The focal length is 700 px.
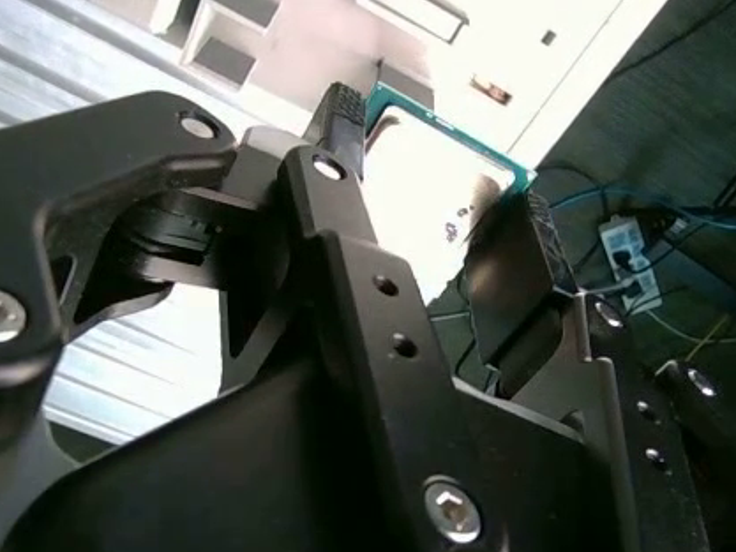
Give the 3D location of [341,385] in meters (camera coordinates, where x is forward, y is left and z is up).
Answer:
(0.079, 0.003, -0.012)

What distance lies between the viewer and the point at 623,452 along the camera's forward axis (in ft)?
0.288

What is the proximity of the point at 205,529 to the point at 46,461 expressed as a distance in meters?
0.019

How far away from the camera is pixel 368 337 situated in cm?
8.1

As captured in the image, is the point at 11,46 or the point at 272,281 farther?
the point at 11,46

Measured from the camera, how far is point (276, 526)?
0.214 ft

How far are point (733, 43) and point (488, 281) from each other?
1.249 metres

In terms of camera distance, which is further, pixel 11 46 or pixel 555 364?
pixel 11 46

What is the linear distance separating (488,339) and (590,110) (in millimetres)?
1227

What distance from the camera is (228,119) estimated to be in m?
0.418

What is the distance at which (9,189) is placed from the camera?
8.0 cm

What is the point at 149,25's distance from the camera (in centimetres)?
24.3

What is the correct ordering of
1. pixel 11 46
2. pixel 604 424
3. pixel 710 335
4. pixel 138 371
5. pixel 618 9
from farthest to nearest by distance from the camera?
pixel 710 335 → pixel 138 371 → pixel 11 46 → pixel 618 9 → pixel 604 424

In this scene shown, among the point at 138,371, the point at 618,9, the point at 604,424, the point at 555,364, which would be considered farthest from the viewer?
the point at 138,371

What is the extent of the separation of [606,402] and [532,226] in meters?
0.058

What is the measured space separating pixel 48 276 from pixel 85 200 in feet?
0.052

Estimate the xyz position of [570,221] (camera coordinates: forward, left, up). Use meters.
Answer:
(1.416, -0.410, 0.109)

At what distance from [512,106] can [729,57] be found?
994 millimetres

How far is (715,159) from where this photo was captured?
1.306m

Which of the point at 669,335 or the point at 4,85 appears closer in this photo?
the point at 4,85

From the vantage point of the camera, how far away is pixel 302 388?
8.1cm

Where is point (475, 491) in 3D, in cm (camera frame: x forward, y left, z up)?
(7.0, -1.1, -2.2)

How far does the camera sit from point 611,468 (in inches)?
3.44
